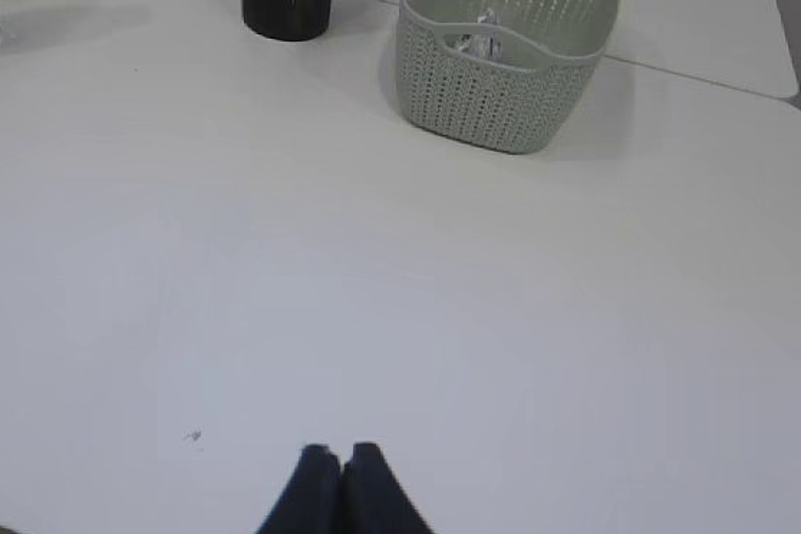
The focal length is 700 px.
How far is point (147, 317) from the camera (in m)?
0.41
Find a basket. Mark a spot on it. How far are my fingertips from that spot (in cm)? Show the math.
Where the fingertips would meet: pixel (337, 465), depth: about 12.1 cm
Basket: pixel (508, 104), depth: about 50.0 cm
Ahead = object depth - fingertip depth = 50.0 - 12.1 = 37.9 cm
Right of the fingertips: about 11.7 cm
Down from the fingertips: about -17.6 cm
Total distance = sqrt(ahead^2 + right^2 + down^2) = sqrt(37.9^2 + 11.7^2 + (-17.6)^2) = 43.4 cm
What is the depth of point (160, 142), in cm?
50.9
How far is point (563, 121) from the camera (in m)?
0.53
